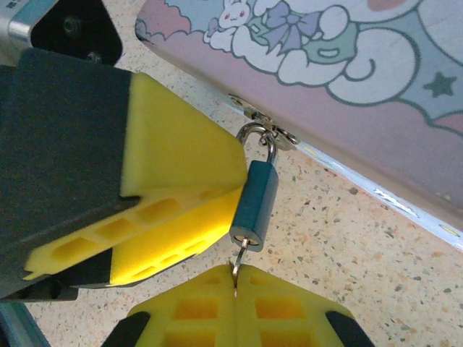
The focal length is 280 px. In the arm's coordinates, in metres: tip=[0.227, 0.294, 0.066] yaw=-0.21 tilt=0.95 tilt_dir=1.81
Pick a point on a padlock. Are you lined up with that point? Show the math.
Padlock: at (255, 206)
Going straight down, the gripper lands at: (295, 281)
Error right in the image ≈ 0.013 m (measured in the arm's xy plane; from this camera angle, the point appears left of the landing spot)
Error up in the image ≈ 0.022 m
Image right, in the arm's axes = (cos(yaw), sin(yaw)) = (cos(-0.21), sin(-0.21)) = (0.978, -0.208)
Image up, in the arm's axes = (-sin(yaw), cos(yaw)) = (0.208, 0.978)
Move = error right × image right + error up × image up = 0.013 × (0.978, -0.208) + 0.022 × (0.208, 0.978) = (0.017, 0.019) m
Goal = tip + move = (0.227, 0.294) + (0.017, 0.019) = (0.244, 0.313) m
Distance to move = √(0.017² + 0.019²) = 0.025 m
Lined up (within 0.02 m)? 0.025 ≥ 0.02, so no
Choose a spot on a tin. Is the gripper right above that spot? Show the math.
Tin: at (347, 108)
Going straight down, the gripper lands at: (295, 281)
Error right in the image ≈ 0.044 m
Error up in the image ≈ 0.040 m
Image right, in the arm's axes = (cos(yaw), sin(yaw)) = (cos(-0.21), sin(-0.21)) = (0.978, -0.208)
Image up, in the arm's axes = (-sin(yaw), cos(yaw)) = (0.208, 0.978)
Move = error right × image right + error up × image up = 0.044 × (0.978, -0.208) + 0.040 × (0.208, 0.978) = (0.051, 0.030) m
Goal = tip + move = (0.227, 0.294) + (0.051, 0.030) = (0.278, 0.324) m
Distance to move = √(0.051² + 0.030²) = 0.059 m
Lined up (within 0.02 m)? 0.059 ≥ 0.02, so no
